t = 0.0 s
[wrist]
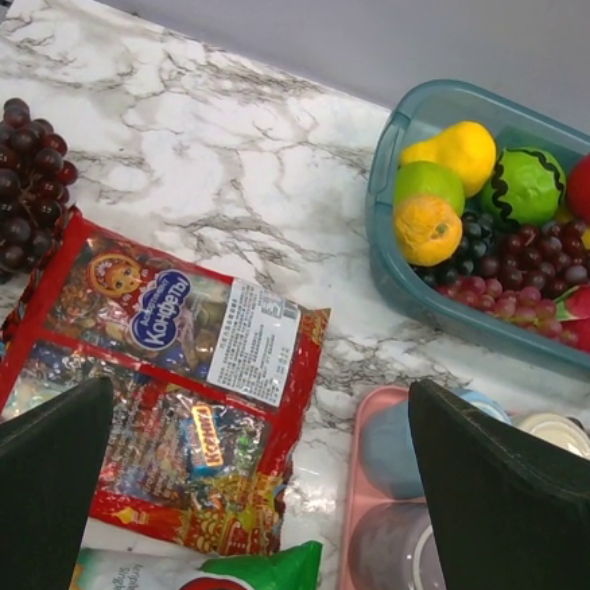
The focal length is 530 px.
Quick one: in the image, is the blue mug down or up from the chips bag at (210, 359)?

down

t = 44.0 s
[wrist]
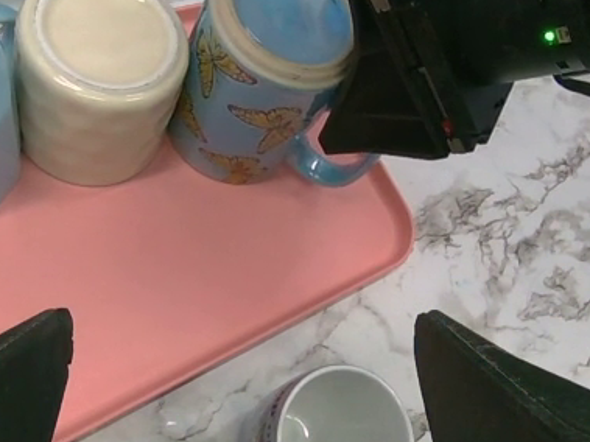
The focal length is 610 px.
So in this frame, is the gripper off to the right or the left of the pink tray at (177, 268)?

right

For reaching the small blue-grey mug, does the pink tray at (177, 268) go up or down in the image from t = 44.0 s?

up

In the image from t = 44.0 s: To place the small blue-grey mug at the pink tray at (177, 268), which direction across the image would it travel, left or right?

left

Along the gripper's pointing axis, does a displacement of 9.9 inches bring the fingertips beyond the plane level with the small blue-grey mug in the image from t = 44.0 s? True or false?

True.

